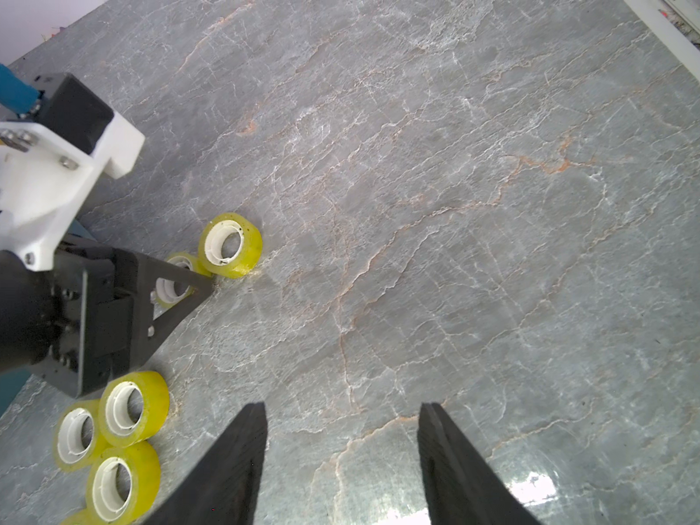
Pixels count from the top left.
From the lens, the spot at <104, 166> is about 14.4 centimeters away.
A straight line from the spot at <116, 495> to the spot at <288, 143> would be 29.1 centimeters long.
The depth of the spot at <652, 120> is 20.5 centimeters.
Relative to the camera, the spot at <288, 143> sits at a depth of 26.3 centimeters.
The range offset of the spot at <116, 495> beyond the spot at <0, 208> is 7.6 centimeters.
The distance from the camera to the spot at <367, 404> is 20.0 centimeters.
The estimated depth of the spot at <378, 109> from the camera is 25.1 centimeters.
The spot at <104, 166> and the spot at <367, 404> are 20.0 centimeters apart.
